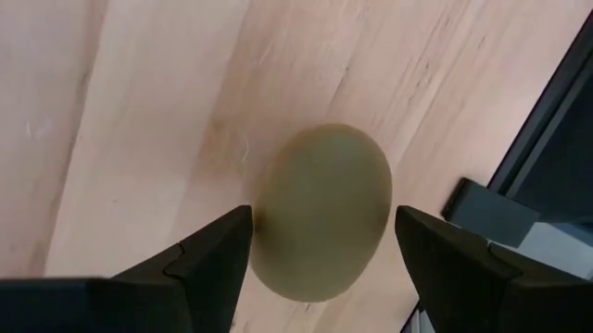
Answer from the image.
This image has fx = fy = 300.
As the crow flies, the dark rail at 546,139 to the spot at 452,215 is 7 centimeters.
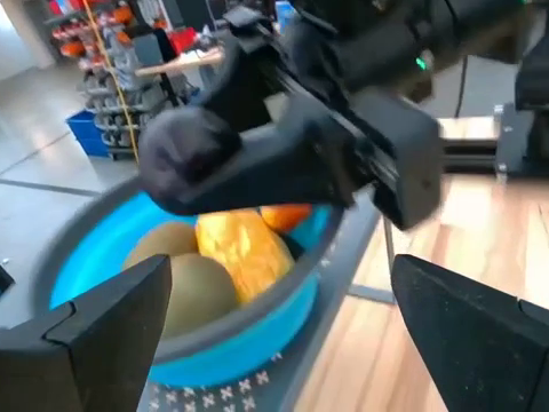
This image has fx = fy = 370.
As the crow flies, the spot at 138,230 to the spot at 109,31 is 280 centimeters.
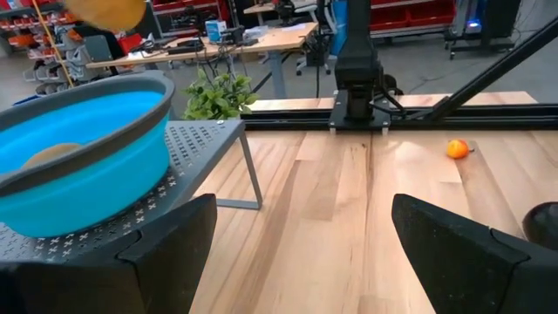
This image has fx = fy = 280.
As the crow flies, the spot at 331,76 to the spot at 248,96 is 295 centimeters.
